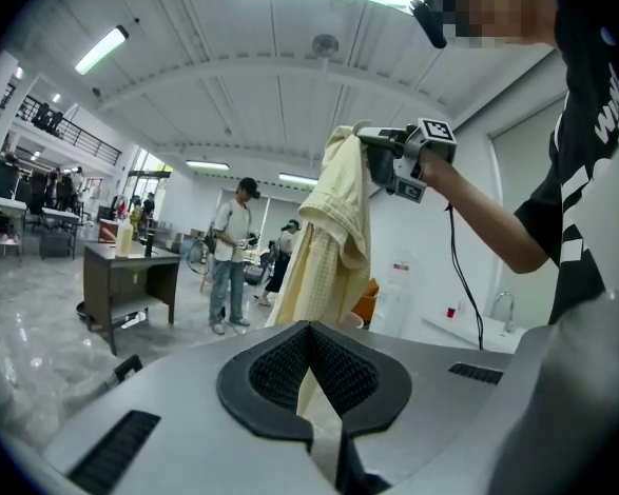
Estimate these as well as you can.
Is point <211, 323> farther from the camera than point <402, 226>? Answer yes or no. No
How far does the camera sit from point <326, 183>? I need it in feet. The depth is 0.8 feet.
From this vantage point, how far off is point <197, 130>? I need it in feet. About 7.4 feet.
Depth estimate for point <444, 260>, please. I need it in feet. I'd estimate 4.7 feet.
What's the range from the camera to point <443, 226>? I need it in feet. About 5.0 feet.
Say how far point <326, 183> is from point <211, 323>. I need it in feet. It's about 6.3 feet.
